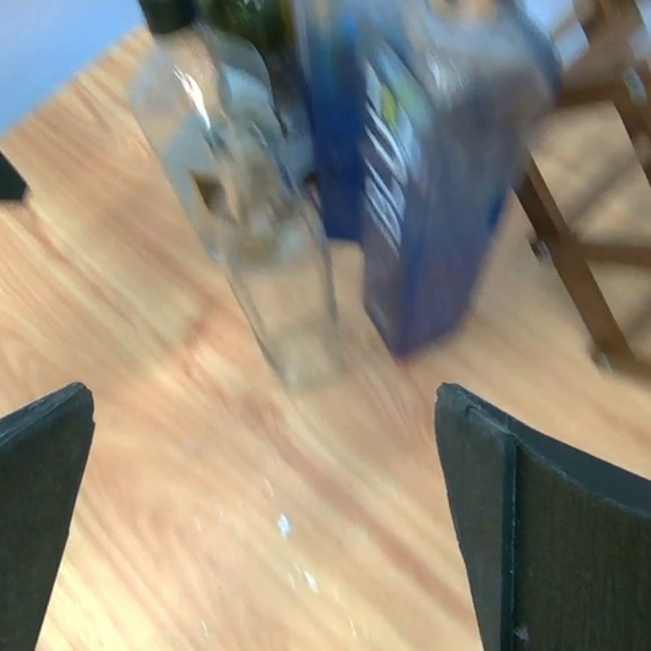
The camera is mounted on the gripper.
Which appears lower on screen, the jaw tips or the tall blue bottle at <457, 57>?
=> the jaw tips
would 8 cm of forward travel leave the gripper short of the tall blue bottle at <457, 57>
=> yes
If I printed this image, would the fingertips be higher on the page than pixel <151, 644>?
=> yes
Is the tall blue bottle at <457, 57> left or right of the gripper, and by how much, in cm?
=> 7 cm right
